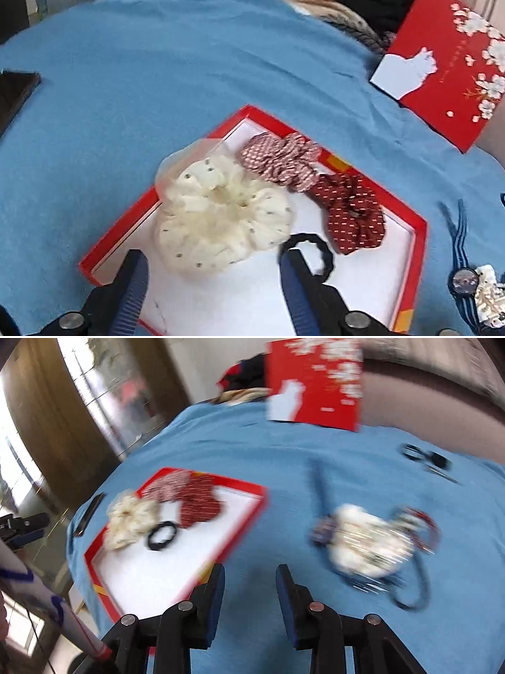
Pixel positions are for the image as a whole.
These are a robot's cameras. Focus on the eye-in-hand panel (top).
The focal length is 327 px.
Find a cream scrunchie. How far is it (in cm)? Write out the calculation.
Location: (218, 215)
Edges: (190, 144), (238, 262)
Span in the image = sqrt((238 - 190)^2 + (262 - 144)^2) = 127 px
Physical span: about 10.7 cm
Depth = focal length * physical span / span in the image = 327 * 10.7 / 127 = 27.6 cm
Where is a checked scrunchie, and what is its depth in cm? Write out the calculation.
Location: (281, 157)
Edges: (250, 139), (319, 178)
Span in the image = sqrt((319 - 250)^2 + (178 - 139)^2) = 79 px
Physical span: about 8.0 cm
Depth = focal length * physical span / span in the image = 327 * 8.0 / 79 = 33.1 cm
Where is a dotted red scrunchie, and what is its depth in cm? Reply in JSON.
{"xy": [351, 210], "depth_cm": 30.2}
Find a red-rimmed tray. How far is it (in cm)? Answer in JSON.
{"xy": [416, 269], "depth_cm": 28.3}
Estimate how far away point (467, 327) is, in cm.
26.6
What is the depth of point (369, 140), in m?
0.414
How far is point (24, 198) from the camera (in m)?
0.280
